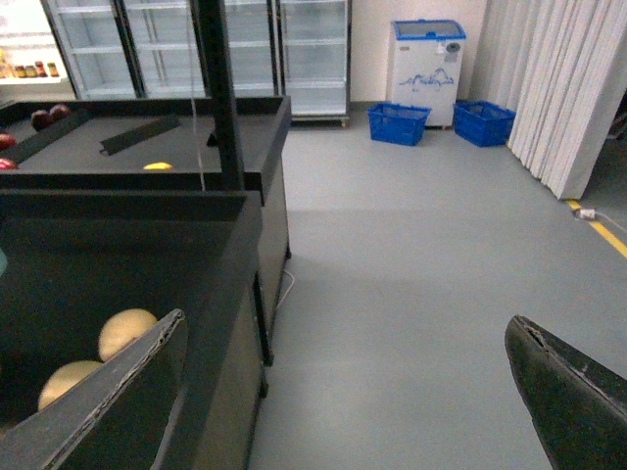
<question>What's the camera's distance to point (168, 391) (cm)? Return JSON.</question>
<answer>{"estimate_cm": 8.9}</answer>
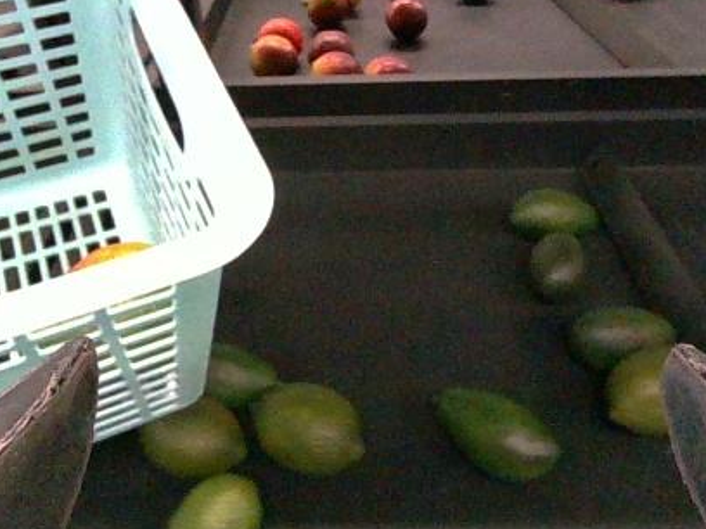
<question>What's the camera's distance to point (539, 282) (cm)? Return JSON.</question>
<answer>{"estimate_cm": 68.2}</answer>
